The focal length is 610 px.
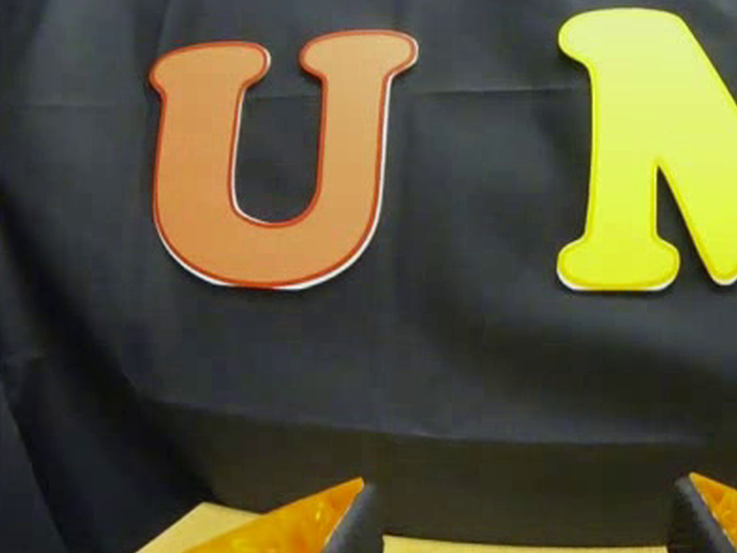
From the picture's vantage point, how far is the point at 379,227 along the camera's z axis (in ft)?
1.815

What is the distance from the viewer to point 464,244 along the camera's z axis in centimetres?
53.0

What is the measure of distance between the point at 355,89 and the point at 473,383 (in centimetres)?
33.3

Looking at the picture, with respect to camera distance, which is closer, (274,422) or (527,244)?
(527,244)

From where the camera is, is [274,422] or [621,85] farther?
[274,422]

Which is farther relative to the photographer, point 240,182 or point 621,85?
point 240,182

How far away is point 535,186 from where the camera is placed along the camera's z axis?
504 mm

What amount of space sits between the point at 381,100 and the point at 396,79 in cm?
2.6

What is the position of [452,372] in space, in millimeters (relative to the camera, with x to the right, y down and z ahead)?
(76, 101, 544)

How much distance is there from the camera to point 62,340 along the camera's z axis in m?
0.691

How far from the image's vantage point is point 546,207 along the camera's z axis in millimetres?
503

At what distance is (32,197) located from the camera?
26.24 inches

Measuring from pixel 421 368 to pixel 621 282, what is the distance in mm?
206

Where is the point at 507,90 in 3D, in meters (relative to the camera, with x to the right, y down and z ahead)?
(0.119, -0.190, 0.504)

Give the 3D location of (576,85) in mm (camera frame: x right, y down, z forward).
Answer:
(178, -195, 483)

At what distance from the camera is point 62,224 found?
2.173ft

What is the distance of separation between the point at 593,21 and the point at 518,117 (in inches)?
4.94

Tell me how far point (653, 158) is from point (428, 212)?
0.688 feet

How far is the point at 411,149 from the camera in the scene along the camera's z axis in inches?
21.13

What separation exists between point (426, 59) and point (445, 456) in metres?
0.432

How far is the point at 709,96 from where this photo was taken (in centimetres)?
44.3
